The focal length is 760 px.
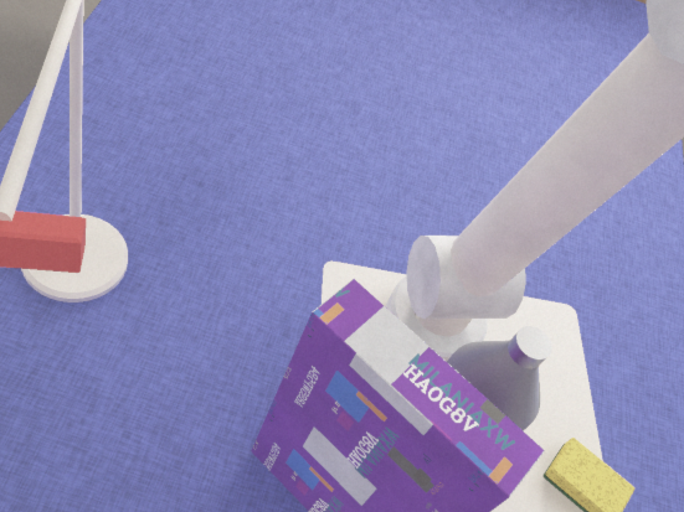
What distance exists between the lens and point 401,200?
1.094 meters

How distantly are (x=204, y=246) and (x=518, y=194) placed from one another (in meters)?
0.422

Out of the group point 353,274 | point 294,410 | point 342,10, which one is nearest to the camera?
point 294,410

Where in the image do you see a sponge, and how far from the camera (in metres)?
[589, 482], 0.878 metres

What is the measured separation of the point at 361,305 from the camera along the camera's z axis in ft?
1.991

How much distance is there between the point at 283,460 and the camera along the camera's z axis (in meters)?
0.774

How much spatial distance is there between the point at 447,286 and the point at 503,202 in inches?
5.38

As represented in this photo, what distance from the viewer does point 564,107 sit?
51.96 inches

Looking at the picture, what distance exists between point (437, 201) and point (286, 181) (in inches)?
8.82

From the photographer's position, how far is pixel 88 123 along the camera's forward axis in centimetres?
102.7

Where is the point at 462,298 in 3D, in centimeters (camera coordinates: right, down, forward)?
(13.3, 4.7, 84.6)

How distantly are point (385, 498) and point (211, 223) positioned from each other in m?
0.453

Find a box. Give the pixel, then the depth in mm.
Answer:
[386, 432], 610 mm

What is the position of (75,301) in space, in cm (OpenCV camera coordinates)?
(-30.5, 5.3, 86.2)

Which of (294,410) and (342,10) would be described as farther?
(342,10)

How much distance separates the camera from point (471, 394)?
585mm

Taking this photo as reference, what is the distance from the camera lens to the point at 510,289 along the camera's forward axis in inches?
33.88

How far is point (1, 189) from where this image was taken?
433 millimetres
